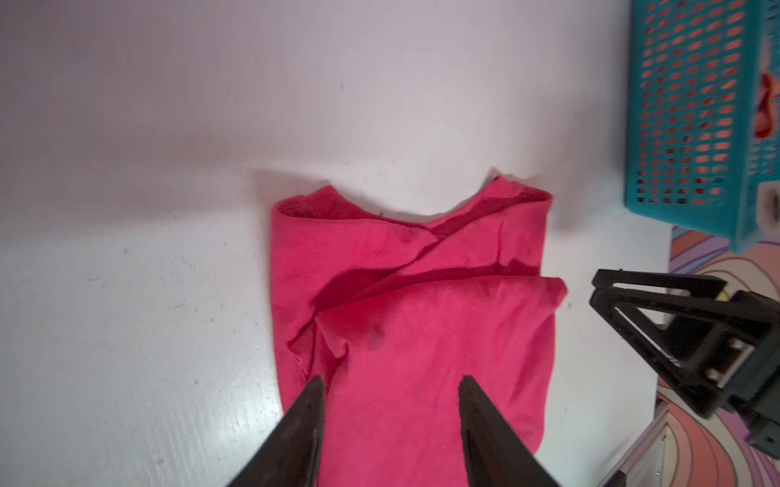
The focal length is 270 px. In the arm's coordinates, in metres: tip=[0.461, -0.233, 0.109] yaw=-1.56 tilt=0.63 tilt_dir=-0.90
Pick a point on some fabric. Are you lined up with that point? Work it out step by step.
Fabric: pixel (421, 337)
Spot straight below the gripper: (329, 327)
Offset right in the image ≈ 0.064 m
Offset up in the image ≈ -0.020 m
Image right, in the arm's axes = (cos(yaw), sin(yaw)) = (cos(-1.56), sin(-1.56)) = (0.011, -1.000)
Image up, in the arm's axes = (-sin(yaw), cos(yaw)) = (1.000, 0.011)
Move = offset right × image right + offset up × image up = 0.064 × (0.011, -1.000) + (-0.020) × (1.000, 0.011) = (-0.019, -0.064) m
Goal = tip + move = (0.461, -0.233) + (-0.019, -0.064) = (0.442, -0.297) m
Length of the move = √((-0.019)² + (-0.064)²) = 0.067 m
Lined up (within 0.02 m)? 0.067 ≥ 0.02, so no
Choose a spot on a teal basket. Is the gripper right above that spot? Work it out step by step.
Teal basket: pixel (692, 106)
Spot straight below the gripper: (329, 327)
Offset right in the image ≈ 0.379 m
Offset up in the image ≈ 0.163 m
Image right, in the arm's axes = (cos(yaw), sin(yaw)) = (cos(-1.56), sin(-1.56)) = (0.011, -1.000)
Image up, in the arm's axes = (-sin(yaw), cos(yaw)) = (1.000, 0.011)
Move = offset right × image right + offset up × image up = 0.379 × (0.011, -1.000) + 0.163 × (1.000, 0.011) = (0.167, -0.377) m
Goal = tip + move = (0.461, -0.233) + (0.167, -0.377) = (0.628, -0.610) m
Length of the move = √(0.167² + (-0.377)²) = 0.412 m
Lined up (within 0.02 m)? 0.412 ≥ 0.02, so no
